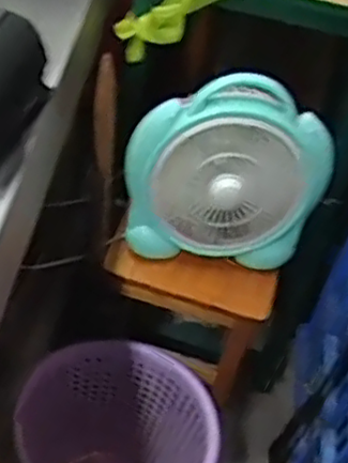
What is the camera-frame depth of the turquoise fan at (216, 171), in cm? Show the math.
Edges: (123, 171), (333, 171)
Physical span across the line of sight ≈ 26.2 cm
Apparent span = 333 - 123 = 210 px
Focal length ≈ 720 px
Distance from the camera = focal length * physical span / apparent span = 720 * 26.2 / 210 = 89.8 cm
